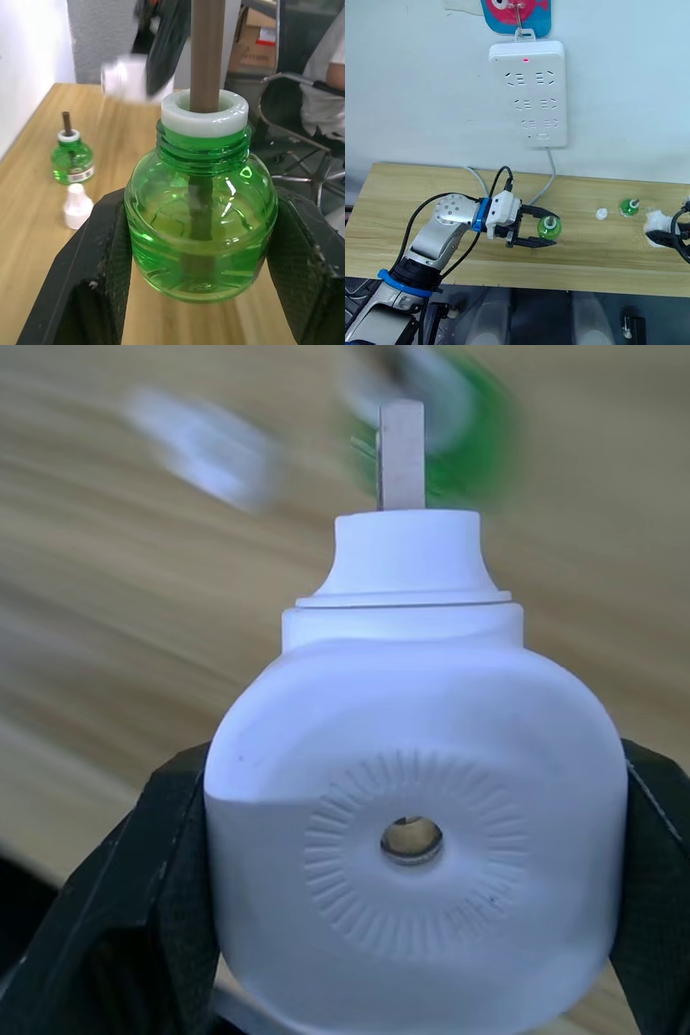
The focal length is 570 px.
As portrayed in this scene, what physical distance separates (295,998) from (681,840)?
0.180 feet

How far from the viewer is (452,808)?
73 millimetres

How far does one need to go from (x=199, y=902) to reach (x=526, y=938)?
0.045 metres

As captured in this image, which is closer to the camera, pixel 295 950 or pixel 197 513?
pixel 295 950

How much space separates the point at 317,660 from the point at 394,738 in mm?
14

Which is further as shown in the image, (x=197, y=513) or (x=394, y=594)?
(x=197, y=513)

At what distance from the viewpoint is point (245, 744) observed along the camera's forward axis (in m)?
0.073

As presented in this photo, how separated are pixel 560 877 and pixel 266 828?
4.0 centimetres

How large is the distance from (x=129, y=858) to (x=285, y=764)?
0.021m

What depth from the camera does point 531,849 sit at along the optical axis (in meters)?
0.073

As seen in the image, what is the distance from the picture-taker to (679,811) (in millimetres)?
68

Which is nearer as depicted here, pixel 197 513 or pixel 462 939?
pixel 462 939

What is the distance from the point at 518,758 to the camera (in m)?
0.071

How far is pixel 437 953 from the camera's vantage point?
0.077 m

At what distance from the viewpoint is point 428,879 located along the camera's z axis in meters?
0.076

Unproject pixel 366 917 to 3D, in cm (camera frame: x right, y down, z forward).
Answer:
(0.3, 3.1, 7.6)

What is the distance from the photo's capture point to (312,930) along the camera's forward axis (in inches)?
2.99

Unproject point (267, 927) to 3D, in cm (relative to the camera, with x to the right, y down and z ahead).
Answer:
(-1.0, 3.3, 7.6)

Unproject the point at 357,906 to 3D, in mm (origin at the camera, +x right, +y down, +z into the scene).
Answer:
(2, 30, 76)

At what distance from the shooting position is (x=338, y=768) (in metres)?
0.072
